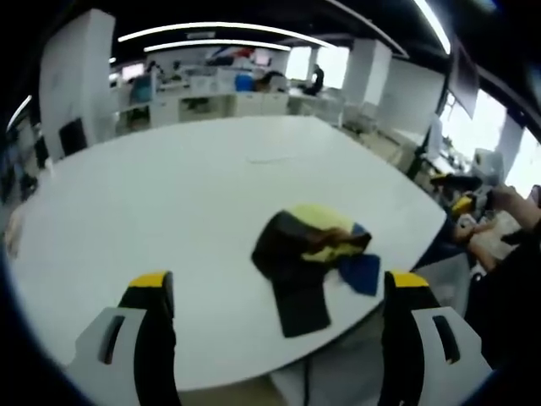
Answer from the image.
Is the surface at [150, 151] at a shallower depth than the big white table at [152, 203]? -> Nope
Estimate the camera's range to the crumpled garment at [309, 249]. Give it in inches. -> 12.7 in
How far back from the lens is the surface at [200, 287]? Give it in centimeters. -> 28.2 cm
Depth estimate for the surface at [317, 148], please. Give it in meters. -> 0.819 m
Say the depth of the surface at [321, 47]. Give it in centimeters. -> 407.8 cm
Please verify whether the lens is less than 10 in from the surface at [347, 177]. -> Nope
